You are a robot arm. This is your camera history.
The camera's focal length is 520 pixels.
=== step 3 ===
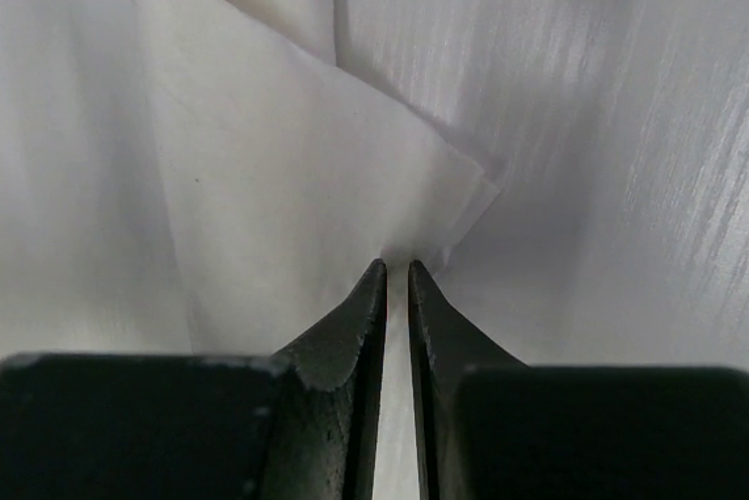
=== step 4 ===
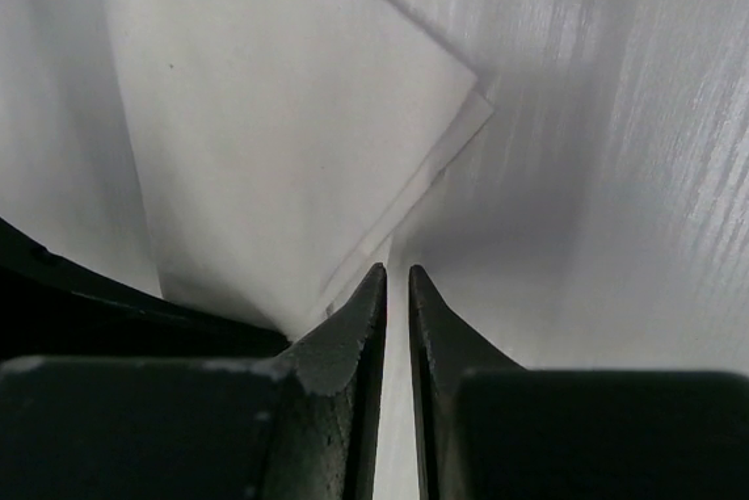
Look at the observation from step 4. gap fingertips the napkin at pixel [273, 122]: 2.3in
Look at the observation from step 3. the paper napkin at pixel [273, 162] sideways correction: 1.5in to the left
